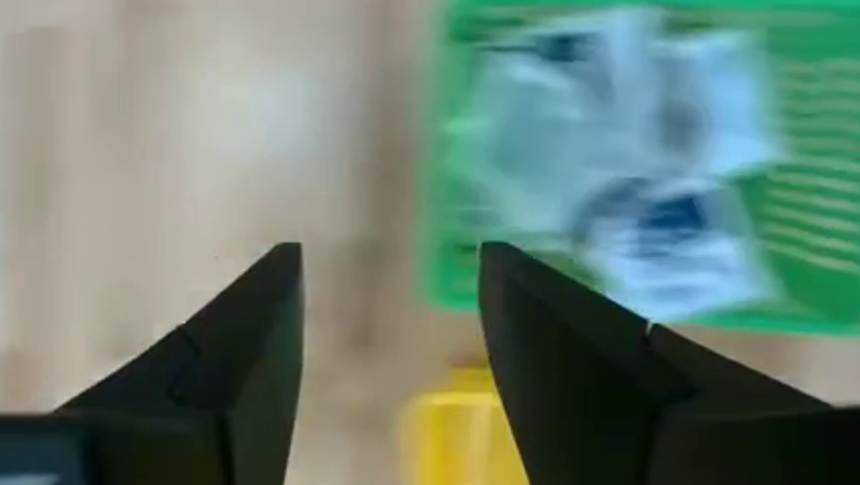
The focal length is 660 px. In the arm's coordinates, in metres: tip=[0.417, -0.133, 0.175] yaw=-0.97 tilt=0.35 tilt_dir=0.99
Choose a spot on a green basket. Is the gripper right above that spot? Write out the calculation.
Green basket: pixel (838, 35)
Where the gripper would land: (426, 198)
Offset right in the picture: about 0.138 m
Offset up in the picture: about 0.060 m
Picture right, in the arm's axes = (cos(yaw), sin(yaw)) = (cos(-0.97), sin(-0.97)) = (0.565, -0.825)
Picture up, in the arm's axes = (-sin(yaw), cos(yaw)) = (0.825, 0.565)
Move = offset right * picture right + offset up * picture up = 0.138 * (0.565, -0.825) + 0.060 * (0.825, 0.565) = (0.127, -0.080) m
Goal = tip + move = (0.417, -0.133) + (0.127, -0.080) = (0.544, -0.213) m
Length of the move = sqrt(0.127^2 + (-0.080)^2) = 0.150 m
Lined up (within 0.02 m)? 0.150 >= 0.02, so no
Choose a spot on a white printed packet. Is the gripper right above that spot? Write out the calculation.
White printed packet: pixel (673, 253)
Where the gripper would land: (426, 198)
Offset right in the picture: about 0.083 m
Offset up in the picture: about -0.013 m
Picture right, in the arm's axes = (cos(yaw), sin(yaw)) = (cos(-0.97), sin(-0.97)) = (0.565, -0.825)
Picture up, in the arm's axes = (-sin(yaw), cos(yaw)) = (0.825, 0.565)
Move = offset right * picture right + offset up * picture up = 0.083 * (0.565, -0.825) + (-0.013) * (0.825, 0.565) = (0.036, -0.076) m
Goal = tip + move = (0.417, -0.133) + (0.036, -0.076) = (0.453, -0.209) m
Length of the move = sqrt(0.036^2 + (-0.076)^2) = 0.084 m
Lined up (within 0.02 m)? 0.084 >= 0.02, so no
